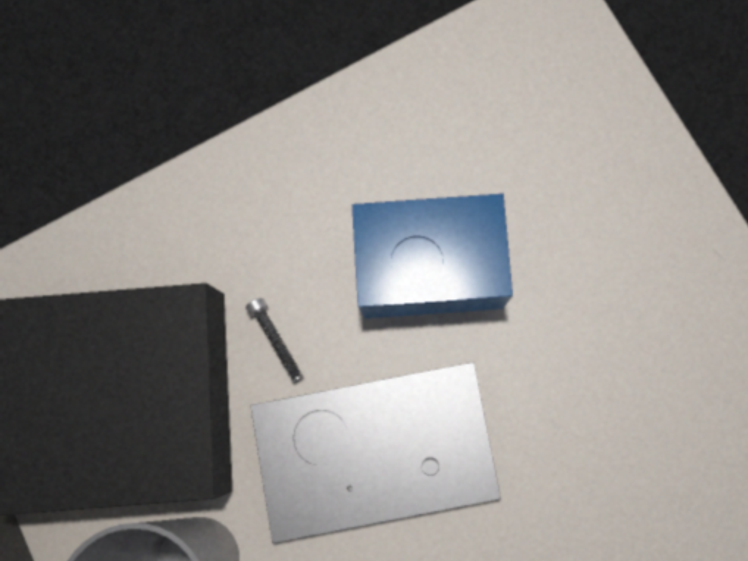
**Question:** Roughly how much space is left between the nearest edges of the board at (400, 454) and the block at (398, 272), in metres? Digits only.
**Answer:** 0.039

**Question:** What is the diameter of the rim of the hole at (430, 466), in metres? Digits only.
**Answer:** 0.013

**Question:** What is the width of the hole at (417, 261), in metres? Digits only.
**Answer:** 0.036

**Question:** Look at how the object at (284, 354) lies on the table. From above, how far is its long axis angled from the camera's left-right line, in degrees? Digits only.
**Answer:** 59

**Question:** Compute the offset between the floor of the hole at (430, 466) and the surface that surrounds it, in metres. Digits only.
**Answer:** 0.008

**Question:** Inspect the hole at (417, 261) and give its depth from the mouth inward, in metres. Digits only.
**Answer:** 0.003

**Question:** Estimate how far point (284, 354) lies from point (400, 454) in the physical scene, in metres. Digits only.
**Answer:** 0.111

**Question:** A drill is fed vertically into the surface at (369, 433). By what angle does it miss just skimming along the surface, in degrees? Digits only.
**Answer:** 90

